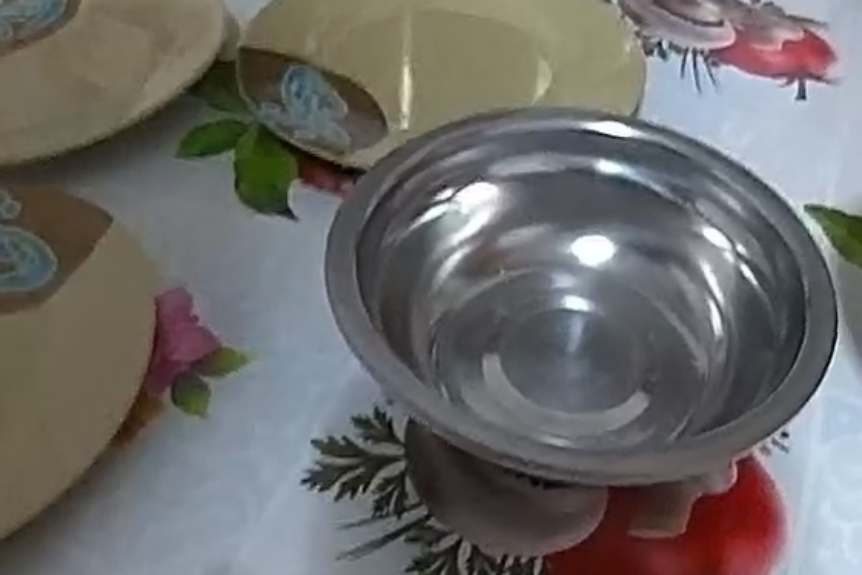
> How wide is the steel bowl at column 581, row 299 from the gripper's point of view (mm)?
128 mm
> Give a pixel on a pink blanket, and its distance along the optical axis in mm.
no pink blanket in this image
